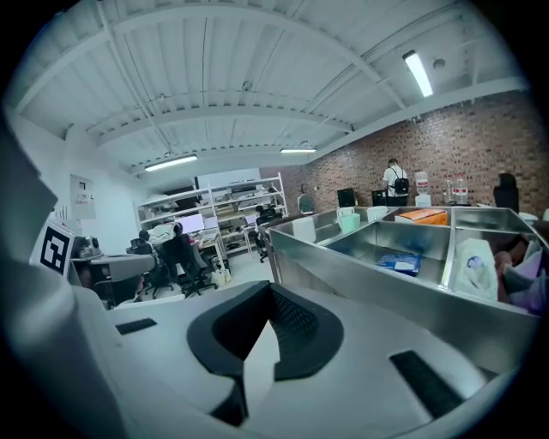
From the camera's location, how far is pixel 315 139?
349.8 centimetres

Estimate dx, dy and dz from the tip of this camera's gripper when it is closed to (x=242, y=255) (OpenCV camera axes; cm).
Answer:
(-69.1, 89.4, 301.2)

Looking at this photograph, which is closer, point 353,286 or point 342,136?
point 353,286

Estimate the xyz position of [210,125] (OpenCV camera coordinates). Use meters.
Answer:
(-1.138, -1.764, 2.033)

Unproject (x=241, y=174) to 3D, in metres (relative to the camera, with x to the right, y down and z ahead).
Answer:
(-1.077, -1.626, 4.636)

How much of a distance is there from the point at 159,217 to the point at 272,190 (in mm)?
3073

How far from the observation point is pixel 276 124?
8.258 ft

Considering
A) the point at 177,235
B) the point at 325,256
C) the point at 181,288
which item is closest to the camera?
the point at 325,256

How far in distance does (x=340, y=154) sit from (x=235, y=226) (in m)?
3.722

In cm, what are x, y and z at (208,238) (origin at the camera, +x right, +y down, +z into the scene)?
(-112.2, 37.5, 218.9)

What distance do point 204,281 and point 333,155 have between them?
15.286ft

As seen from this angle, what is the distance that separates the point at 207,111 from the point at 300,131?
92.02 inches

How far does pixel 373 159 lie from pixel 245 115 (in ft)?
9.896

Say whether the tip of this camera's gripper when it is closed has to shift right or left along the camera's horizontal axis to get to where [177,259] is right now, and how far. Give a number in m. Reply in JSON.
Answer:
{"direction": "left", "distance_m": 1.210}

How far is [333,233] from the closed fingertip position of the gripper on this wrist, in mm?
559

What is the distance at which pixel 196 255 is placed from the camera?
5.350ft

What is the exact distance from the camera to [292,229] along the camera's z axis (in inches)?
23.44

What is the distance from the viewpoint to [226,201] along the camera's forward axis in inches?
122.67

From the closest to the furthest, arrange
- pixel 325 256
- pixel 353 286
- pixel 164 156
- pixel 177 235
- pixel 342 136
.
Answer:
pixel 353 286 → pixel 325 256 → pixel 177 235 → pixel 164 156 → pixel 342 136

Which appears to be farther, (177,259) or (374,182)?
(374,182)

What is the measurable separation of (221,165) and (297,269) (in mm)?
3802

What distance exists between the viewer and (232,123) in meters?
2.162

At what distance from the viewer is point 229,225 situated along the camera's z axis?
3.495 m

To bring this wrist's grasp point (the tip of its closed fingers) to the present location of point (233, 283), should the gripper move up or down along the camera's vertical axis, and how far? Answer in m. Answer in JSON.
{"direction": "down", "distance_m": 1.041}

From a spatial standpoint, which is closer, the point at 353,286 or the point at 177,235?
the point at 353,286

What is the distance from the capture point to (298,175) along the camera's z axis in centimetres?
538.0

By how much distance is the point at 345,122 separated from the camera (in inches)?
101.46
